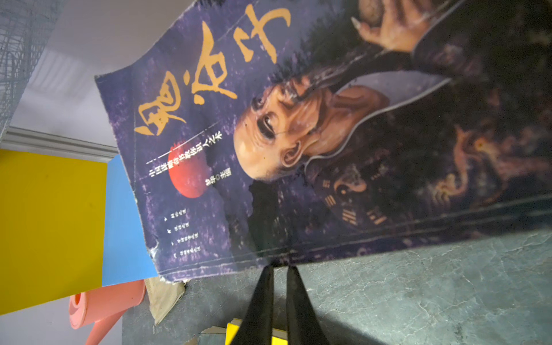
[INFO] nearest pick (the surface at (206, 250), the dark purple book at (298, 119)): the dark purple book at (298, 119)
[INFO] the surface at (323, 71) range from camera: 0.083 metres
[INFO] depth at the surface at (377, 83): 0.073 metres
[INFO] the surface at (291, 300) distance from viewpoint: 0.069 metres
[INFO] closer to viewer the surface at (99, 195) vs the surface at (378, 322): the surface at (378, 322)
